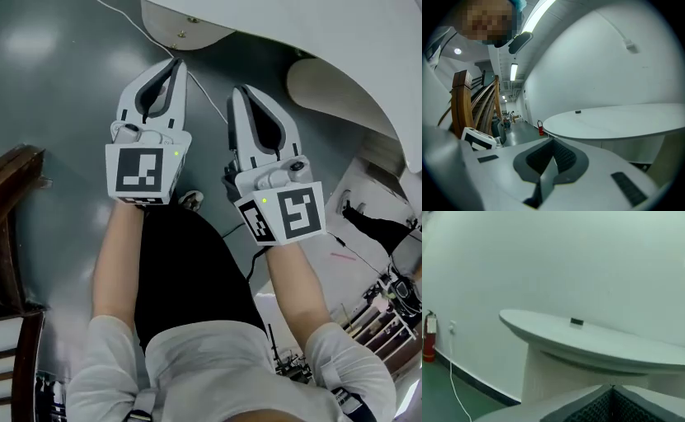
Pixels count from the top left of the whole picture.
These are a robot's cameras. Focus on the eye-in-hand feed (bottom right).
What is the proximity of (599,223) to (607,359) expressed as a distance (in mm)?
983

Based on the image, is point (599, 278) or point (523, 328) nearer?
point (523, 328)

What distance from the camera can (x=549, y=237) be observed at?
936mm

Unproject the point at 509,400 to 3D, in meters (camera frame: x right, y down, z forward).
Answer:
(-0.369, 0.618, 0.996)

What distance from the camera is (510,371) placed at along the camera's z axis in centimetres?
99.7

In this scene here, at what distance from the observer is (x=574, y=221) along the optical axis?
2.883 ft

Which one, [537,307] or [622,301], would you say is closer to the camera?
[622,301]

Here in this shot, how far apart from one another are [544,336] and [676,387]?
3.154 ft

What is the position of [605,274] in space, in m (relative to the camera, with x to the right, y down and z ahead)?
(0.305, -0.267, 0.783)

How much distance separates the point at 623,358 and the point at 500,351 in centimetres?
101.6

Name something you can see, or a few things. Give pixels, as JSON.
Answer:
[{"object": "red fire extinguisher", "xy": [428, 338]}]

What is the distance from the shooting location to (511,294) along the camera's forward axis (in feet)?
3.32

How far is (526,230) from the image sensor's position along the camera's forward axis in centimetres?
101.3

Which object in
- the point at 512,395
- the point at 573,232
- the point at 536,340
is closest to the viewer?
the point at 536,340

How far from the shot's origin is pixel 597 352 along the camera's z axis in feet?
0.55

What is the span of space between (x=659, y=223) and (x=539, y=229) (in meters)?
0.89

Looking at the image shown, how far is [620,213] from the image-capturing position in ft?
2.50

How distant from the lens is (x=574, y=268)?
2.809ft
